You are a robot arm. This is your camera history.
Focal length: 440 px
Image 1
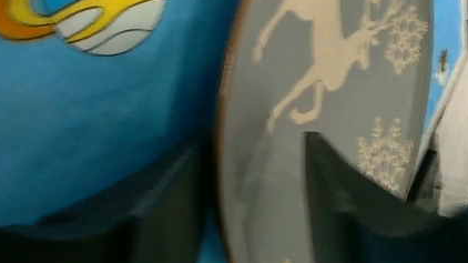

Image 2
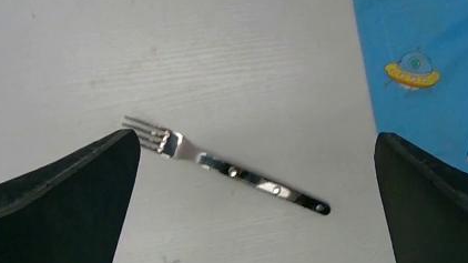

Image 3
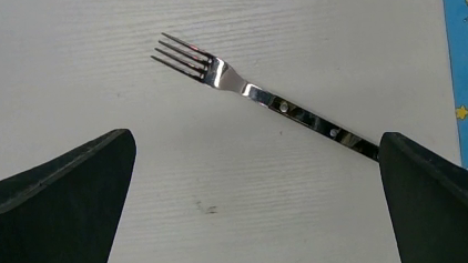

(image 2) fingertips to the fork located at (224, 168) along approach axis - 121 millimeters.
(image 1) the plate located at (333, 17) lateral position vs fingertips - 32 millimeters to the right.
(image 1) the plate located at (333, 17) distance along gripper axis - 69 millimeters.
